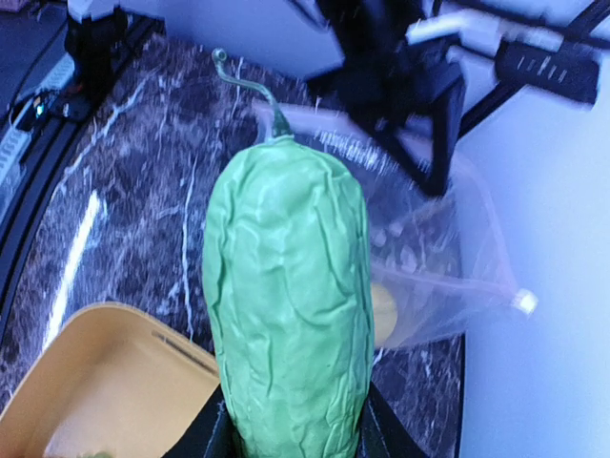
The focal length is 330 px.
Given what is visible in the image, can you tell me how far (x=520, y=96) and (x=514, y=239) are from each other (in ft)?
1.042

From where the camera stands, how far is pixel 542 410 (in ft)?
1.160

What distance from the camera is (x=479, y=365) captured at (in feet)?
1.648

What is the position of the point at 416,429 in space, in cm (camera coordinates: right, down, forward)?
(19.3, 31.9, 43.1)

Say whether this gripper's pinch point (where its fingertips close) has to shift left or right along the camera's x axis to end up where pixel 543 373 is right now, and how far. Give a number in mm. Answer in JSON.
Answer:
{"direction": "right", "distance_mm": 392}

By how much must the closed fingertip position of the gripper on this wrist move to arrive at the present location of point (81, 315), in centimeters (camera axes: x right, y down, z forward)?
(-18.4, 2.1, 13.8)

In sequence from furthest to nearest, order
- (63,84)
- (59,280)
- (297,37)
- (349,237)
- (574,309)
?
(297,37), (63,84), (574,309), (59,280), (349,237)

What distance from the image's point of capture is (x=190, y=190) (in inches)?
17.27

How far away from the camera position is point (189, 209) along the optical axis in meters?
0.429

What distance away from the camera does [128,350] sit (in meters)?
0.328

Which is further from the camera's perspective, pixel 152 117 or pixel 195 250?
pixel 152 117

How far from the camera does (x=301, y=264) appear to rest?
62mm

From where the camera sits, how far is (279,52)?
61.5cm

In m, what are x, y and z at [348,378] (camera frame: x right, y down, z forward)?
(0.012, 0.033, 0.067)

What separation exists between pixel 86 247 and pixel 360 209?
1.298 ft

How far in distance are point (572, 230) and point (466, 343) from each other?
0.955 ft

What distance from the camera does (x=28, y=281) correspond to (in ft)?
0.999

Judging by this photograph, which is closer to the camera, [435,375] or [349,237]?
[349,237]

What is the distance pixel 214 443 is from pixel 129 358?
13.25 inches

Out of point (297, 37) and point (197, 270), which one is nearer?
point (197, 270)

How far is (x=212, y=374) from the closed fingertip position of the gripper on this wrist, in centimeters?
29.3

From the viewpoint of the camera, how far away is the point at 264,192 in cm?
6.3

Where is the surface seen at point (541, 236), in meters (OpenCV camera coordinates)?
(0.430, 0.011, 0.461)

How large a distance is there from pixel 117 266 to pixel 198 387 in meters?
0.177

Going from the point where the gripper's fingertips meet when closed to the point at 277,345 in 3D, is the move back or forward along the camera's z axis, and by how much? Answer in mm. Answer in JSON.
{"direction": "back", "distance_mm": 31}

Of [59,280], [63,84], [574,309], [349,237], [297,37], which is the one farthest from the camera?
[297,37]

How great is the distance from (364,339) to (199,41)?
71.5cm
